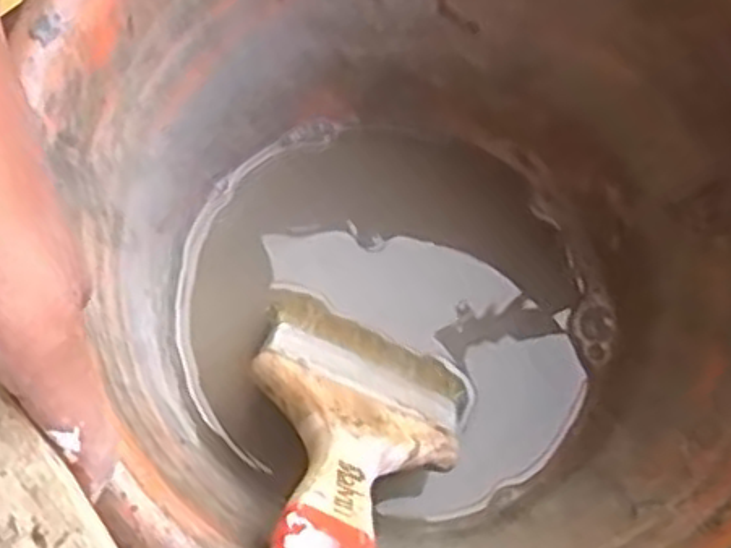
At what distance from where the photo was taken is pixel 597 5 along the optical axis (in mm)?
333

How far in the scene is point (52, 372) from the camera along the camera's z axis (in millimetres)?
180

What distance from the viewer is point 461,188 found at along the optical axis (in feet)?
1.44

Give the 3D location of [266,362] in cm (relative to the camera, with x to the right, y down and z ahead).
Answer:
(-3.4, 3.0, 32.2)

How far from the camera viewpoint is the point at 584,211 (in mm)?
393

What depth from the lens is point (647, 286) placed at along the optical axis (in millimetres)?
364

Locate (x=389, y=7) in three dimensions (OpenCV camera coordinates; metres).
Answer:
(0.006, -0.090, 0.347)

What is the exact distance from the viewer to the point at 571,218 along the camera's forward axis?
0.40 meters

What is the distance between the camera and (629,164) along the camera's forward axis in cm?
36.2

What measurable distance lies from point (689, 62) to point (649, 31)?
0.02 meters

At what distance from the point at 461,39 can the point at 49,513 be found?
23.7 cm

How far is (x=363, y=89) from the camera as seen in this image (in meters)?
0.39

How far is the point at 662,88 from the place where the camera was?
337mm

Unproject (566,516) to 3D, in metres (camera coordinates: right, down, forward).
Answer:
(0.065, 0.081, 0.322)
